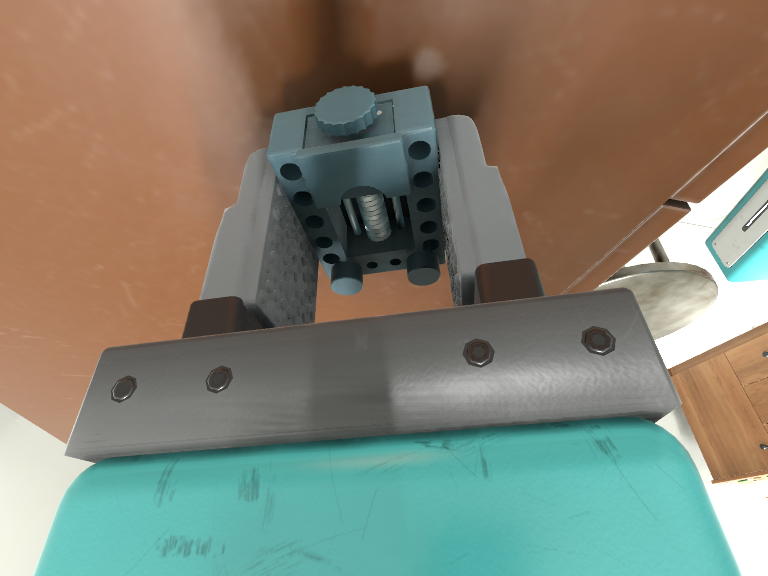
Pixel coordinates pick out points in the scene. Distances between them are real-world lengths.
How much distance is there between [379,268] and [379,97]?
0.055 m

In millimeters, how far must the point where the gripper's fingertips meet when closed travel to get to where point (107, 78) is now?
89

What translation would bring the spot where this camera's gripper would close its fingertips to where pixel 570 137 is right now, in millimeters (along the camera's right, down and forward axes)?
(74, -24, 25)

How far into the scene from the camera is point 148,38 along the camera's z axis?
0.119 meters

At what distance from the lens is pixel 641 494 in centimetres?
4.9

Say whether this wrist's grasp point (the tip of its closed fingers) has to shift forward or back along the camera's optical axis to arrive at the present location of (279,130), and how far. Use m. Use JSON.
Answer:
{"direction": "back", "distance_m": 0.022}

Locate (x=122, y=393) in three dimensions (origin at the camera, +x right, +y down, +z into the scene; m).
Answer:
(-0.045, 0.018, 0.070)

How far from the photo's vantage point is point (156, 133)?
145mm

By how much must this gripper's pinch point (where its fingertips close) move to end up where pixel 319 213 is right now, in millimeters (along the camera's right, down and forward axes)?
(-14, 11, -10)

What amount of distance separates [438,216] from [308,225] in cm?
3.9

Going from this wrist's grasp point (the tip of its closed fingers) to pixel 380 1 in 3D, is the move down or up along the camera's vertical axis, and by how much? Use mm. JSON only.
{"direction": "up", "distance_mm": 47}

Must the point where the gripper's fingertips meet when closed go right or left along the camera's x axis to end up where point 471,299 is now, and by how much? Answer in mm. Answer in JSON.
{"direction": "right", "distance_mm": 23}

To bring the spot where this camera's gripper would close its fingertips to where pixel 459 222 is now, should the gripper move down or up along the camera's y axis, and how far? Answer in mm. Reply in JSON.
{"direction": "down", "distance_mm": 19}

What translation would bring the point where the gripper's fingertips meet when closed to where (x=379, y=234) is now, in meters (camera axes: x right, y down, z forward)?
(0.003, 0.015, 0.005)

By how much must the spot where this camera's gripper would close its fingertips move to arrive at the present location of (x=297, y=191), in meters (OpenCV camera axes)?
(-0.019, 0.007, -0.017)

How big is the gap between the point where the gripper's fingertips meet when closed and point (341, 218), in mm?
15

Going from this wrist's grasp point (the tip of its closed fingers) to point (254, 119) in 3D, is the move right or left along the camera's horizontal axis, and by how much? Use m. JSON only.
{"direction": "left", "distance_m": 0.041}

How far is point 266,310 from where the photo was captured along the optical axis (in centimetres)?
9.1

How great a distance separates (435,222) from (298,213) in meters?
0.042

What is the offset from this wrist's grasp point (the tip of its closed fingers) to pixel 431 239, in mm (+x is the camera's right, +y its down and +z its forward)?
(20, 17, 8)
